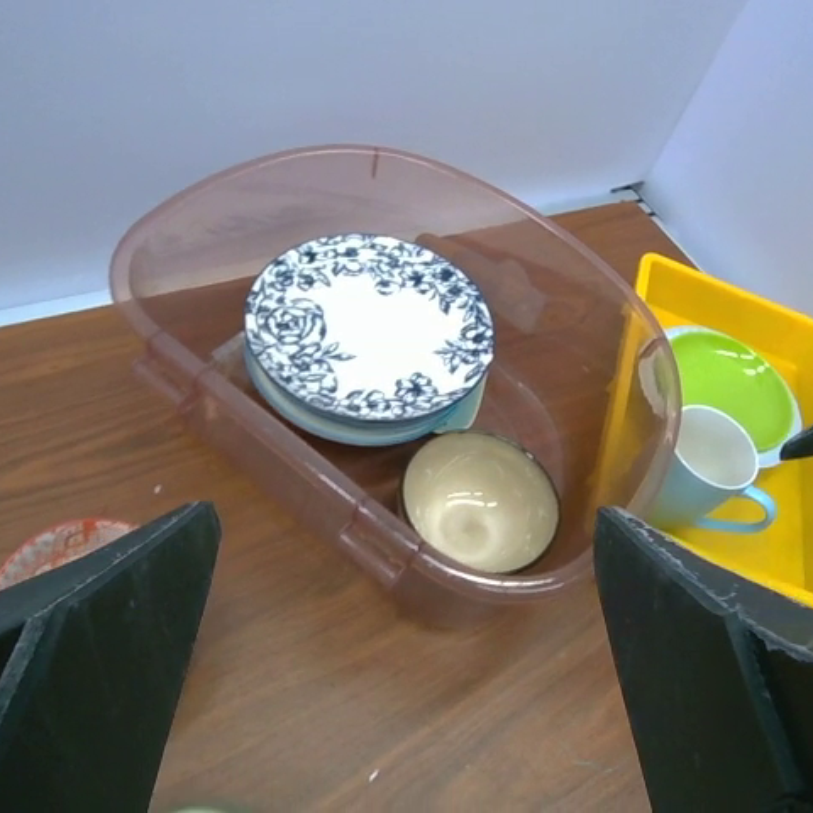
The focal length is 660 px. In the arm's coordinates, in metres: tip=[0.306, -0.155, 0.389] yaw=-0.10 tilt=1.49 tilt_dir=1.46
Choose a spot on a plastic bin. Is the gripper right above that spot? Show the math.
Plastic bin: at (185, 263)
Where the gripper would land: (309, 775)
Error right in the picture ≈ -0.143 m
Error up in the picture ≈ 0.340 m
Picture right, in the arm's axes = (cos(yaw), sin(yaw)) = (cos(-0.10), sin(-0.10)) = (0.995, -0.100)
Picture up, in the arm's axes = (-sin(yaw), cos(yaw)) = (0.100, 0.995)
Move = error right * picture right + error up * picture up = -0.143 * (0.995, -0.100) + 0.340 * (0.100, 0.995) = (-0.108, 0.353) m
New position = tip + move = (0.306, -0.155) + (-0.108, 0.353) = (0.198, 0.198) m
Distance to move = sqrt((-0.108)^2 + 0.353^2) = 0.369 m
Lined up (within 0.02 m)? 0.369 >= 0.02, so no
